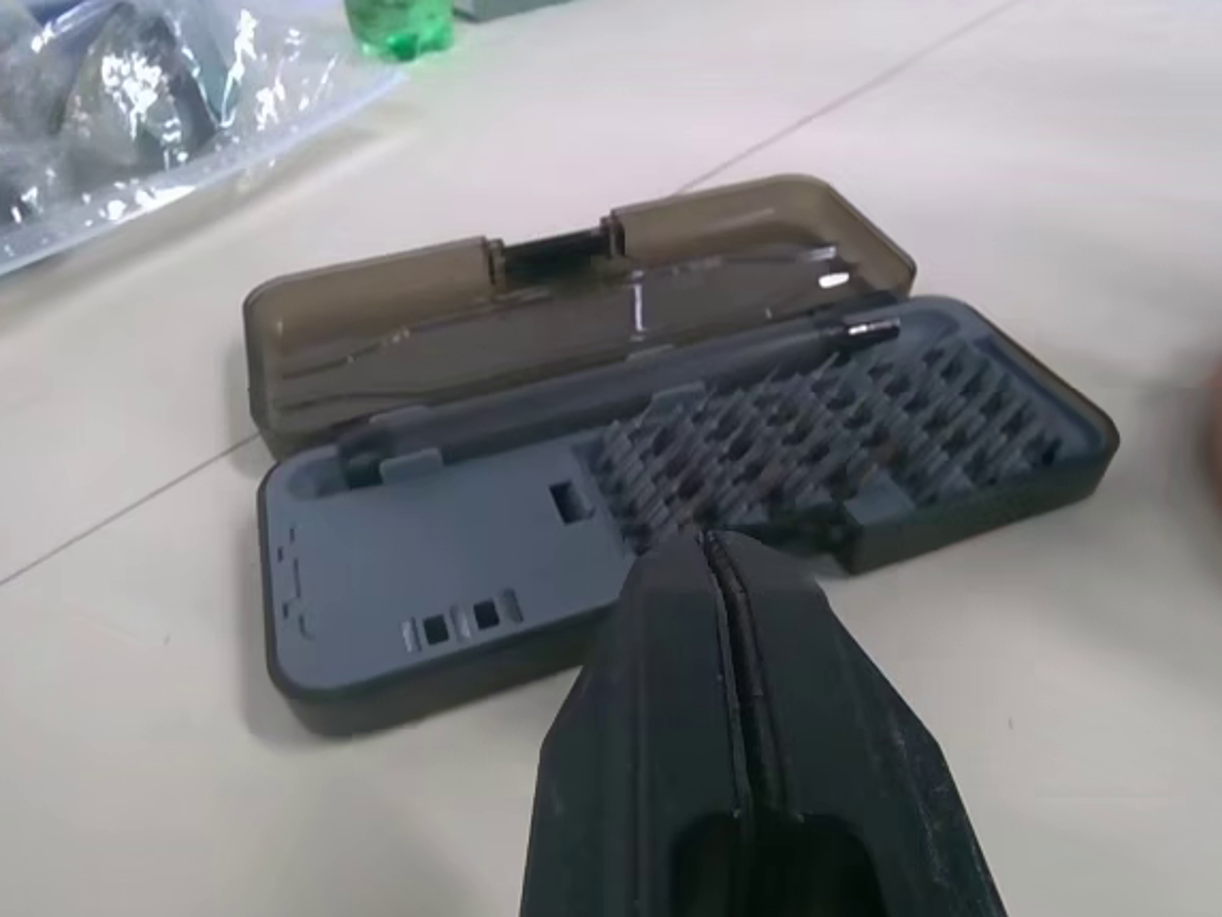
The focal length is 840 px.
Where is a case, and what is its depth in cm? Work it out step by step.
Position in the image: (493, 416)
Opposite edges: (261, 526), (955, 301)
Apparent size = √((955 − 261)² + (526 − 301)²) = 730 px
Real size ≈ 20.4 cm
Depth = focal length × real size ÷ apparent size = 840 × 20.4 ÷ 730 = 23.5 cm
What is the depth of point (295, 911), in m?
0.148
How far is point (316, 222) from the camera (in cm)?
35.4
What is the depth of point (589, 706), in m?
0.068
